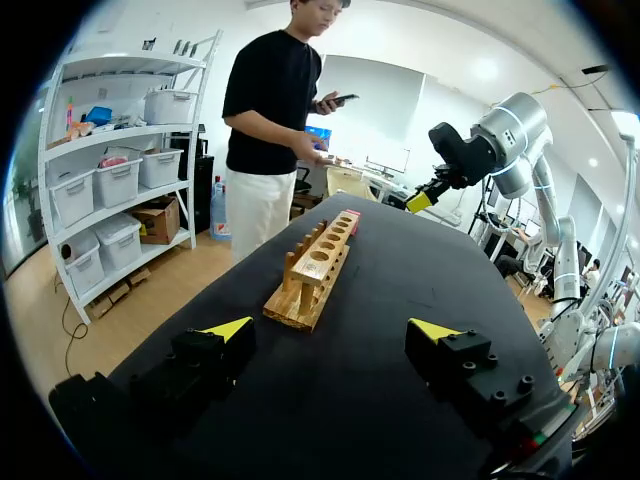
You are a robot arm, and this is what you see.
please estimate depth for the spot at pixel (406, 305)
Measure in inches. 13.2 in
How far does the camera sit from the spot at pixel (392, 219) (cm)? 77.1 cm
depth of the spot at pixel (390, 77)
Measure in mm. 2168 mm
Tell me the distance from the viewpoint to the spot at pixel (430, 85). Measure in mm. 2044 mm
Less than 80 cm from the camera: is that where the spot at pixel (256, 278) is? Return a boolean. true
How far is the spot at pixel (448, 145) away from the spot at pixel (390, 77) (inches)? 116.5 in
